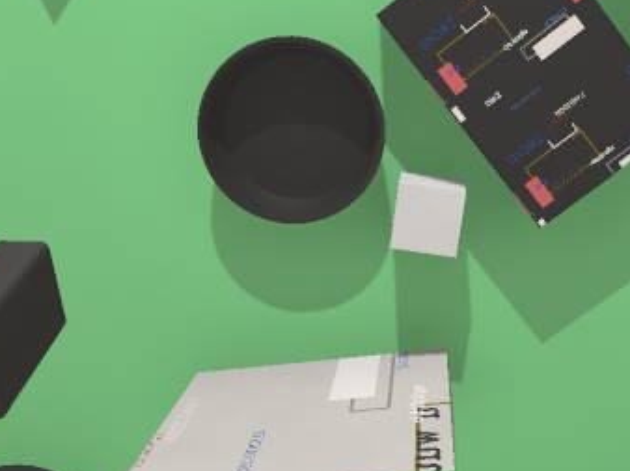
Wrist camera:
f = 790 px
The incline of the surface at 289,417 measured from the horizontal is 90°.
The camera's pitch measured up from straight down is 16°.
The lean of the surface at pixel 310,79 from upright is 90°.
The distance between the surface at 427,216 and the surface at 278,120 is 3.2in.
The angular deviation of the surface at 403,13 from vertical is 90°.
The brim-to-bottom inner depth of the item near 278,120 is 0.7in.
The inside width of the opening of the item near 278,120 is 3.1in.
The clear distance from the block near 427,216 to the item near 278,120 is 0.4in.
